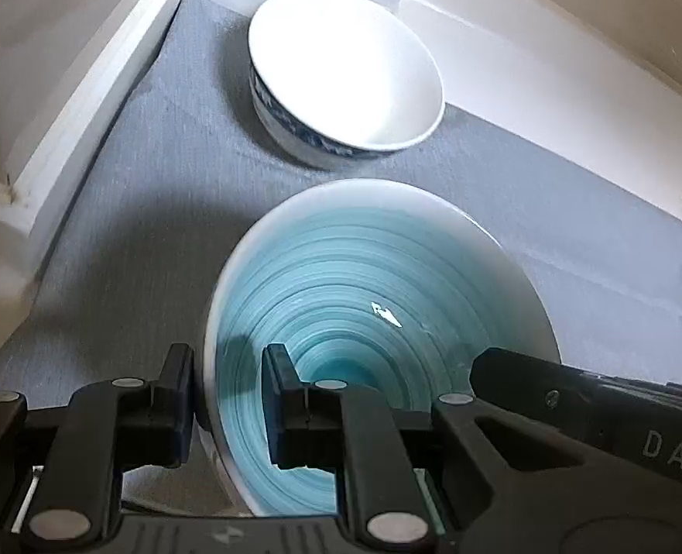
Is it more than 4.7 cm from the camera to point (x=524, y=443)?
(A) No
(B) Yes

B

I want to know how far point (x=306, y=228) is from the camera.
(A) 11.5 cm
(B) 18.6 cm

B

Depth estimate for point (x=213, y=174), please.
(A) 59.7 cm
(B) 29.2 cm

B

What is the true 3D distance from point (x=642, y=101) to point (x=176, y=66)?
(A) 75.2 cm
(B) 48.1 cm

B

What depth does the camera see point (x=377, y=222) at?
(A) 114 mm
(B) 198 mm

B

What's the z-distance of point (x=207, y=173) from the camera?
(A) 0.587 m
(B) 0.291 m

B

